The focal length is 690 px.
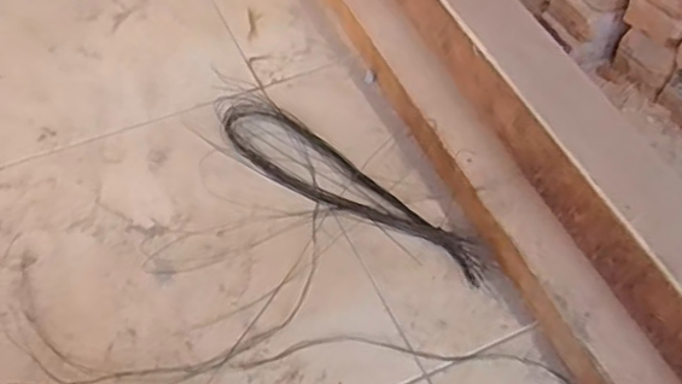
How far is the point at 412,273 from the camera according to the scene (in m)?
0.806

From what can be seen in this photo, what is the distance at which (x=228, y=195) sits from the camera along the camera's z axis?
0.887 metres

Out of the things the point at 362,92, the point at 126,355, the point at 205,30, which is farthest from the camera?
the point at 205,30

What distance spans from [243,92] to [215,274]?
1.024 ft

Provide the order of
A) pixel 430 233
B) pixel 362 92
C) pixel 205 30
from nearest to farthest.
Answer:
pixel 430 233
pixel 362 92
pixel 205 30

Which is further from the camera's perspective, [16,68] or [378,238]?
[16,68]

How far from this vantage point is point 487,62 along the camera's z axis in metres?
0.830

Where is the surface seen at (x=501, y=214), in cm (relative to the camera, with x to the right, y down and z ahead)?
(18.6, 2.6, 79.8)

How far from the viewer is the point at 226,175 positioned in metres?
0.904

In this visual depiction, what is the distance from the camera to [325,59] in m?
1.043

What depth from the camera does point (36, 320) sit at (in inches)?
30.36

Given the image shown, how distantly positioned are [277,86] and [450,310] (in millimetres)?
432

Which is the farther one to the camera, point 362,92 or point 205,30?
point 205,30

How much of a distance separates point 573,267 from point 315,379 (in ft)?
0.979

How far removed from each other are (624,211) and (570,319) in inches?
4.79

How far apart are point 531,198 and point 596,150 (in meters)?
0.087

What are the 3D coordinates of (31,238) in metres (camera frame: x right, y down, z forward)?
(-0.381, 0.057, 0.847)

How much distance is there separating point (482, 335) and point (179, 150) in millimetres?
466

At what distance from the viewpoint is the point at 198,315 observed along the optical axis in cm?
77.7

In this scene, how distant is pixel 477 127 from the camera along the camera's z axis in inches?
32.73

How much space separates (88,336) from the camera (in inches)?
29.74

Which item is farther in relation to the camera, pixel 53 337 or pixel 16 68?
pixel 16 68

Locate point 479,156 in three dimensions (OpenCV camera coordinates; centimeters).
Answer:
(16.7, -4.3, 82.5)
